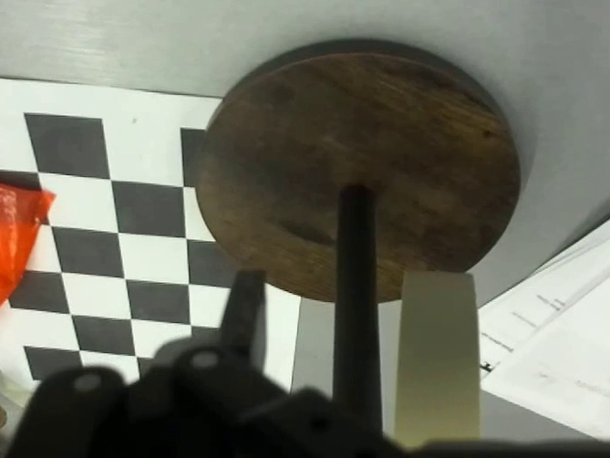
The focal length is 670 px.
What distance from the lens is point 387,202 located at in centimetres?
35.0

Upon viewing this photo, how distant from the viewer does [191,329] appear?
0.46 meters

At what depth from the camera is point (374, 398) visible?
0.25 m

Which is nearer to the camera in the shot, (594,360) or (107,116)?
(107,116)

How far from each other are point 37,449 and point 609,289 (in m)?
0.38

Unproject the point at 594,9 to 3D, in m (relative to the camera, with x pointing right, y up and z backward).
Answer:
(0.127, 0.096, -0.289)

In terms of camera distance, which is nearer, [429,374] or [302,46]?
[429,374]

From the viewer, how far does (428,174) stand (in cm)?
33.6

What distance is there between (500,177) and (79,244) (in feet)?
0.82

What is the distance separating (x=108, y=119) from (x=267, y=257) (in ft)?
0.38

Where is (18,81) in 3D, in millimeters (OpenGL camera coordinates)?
(-144, 74, -336)

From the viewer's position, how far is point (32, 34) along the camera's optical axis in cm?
31.8

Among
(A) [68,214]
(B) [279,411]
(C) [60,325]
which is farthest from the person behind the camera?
(C) [60,325]

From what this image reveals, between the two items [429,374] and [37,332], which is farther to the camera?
[37,332]

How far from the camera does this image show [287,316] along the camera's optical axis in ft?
1.46

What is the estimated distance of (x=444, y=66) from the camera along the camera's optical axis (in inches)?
12.01

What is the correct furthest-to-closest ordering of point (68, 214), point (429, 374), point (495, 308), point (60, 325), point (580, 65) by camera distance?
point (60, 325)
point (495, 308)
point (68, 214)
point (580, 65)
point (429, 374)

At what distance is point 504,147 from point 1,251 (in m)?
0.29

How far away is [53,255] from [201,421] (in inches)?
13.42

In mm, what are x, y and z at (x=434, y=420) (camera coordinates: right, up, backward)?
(38, -57, -200)

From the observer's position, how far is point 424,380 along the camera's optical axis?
21.0cm

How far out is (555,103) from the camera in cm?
32.2

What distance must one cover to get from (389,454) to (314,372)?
0.40 metres
